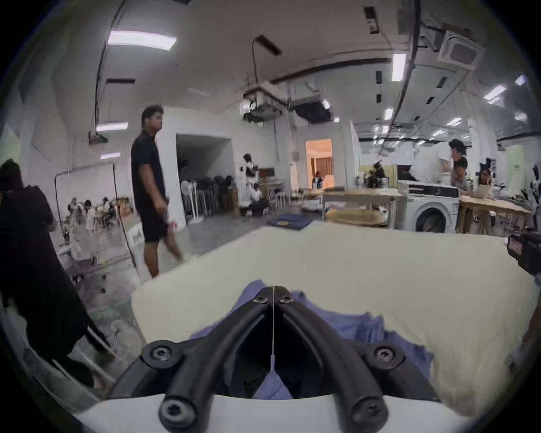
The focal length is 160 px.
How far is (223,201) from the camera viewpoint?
4779 mm

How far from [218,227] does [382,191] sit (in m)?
3.01

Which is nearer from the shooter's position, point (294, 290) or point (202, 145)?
point (294, 290)

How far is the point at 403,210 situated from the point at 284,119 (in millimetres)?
5866

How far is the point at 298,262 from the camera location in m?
0.59

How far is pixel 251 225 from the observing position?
319.2 centimetres

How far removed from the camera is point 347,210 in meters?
1.95

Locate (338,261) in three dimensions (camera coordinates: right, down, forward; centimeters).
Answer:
(26.1, 17.0, 56.7)

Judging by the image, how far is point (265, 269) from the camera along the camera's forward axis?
557 millimetres

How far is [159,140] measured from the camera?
287.0 cm

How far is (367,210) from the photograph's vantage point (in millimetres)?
1861

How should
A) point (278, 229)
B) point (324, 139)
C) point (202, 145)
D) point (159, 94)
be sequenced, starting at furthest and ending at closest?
point (324, 139) > point (202, 145) > point (159, 94) > point (278, 229)

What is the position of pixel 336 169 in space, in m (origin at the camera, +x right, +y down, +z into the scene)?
(2.551, -1.869, 5.784)

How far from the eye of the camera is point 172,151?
10.468 ft

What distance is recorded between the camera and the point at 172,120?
9.960 feet

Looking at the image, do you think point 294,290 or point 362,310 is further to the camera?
point 294,290

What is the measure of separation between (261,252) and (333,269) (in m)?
0.32

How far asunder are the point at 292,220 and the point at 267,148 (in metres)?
5.69

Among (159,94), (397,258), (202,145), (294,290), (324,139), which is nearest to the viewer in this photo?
(294,290)

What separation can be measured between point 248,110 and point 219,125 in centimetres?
152.5

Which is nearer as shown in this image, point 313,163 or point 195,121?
point 195,121

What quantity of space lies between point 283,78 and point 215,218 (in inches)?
164.79

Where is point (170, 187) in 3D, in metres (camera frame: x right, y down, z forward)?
(-2.352, -0.689, 3.251)
